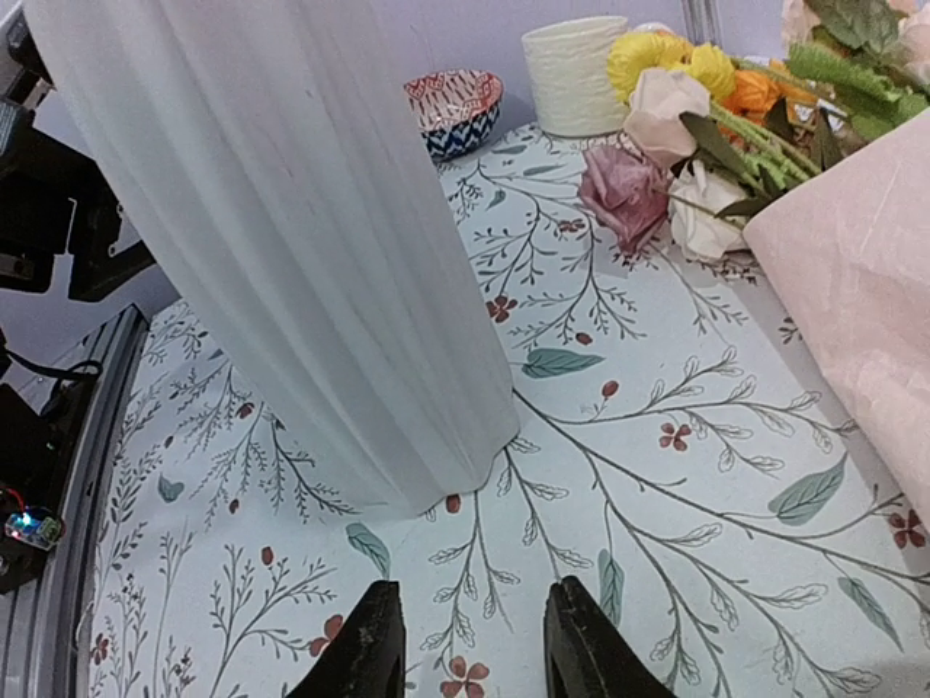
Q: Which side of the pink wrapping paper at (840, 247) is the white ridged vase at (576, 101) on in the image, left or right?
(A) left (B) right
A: A
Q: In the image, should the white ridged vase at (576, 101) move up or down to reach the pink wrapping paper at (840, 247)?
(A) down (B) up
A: A
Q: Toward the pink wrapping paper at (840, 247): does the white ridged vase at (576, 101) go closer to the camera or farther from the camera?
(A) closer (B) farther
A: A
